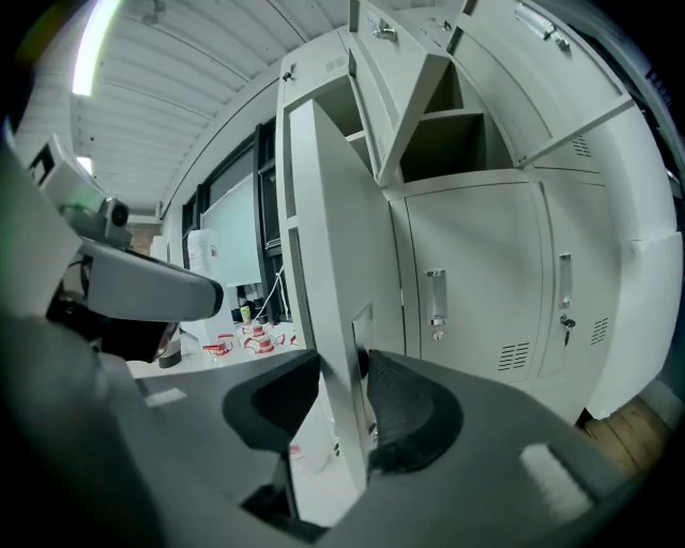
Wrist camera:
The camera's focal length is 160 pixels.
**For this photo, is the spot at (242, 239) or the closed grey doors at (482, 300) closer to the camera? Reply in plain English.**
The nearer one is the closed grey doors at (482, 300).

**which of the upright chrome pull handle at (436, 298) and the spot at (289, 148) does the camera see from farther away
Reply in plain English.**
It's the spot at (289, 148).

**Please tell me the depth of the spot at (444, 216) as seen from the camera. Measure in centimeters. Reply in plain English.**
Its depth is about 25.8 cm.

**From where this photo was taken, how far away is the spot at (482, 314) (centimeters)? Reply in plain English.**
The camera is 24.4 cm from the spot at (482, 314).

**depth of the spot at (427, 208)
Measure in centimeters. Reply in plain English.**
Maybe 26.8 cm.

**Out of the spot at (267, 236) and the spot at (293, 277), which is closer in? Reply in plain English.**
Closer: the spot at (293, 277)

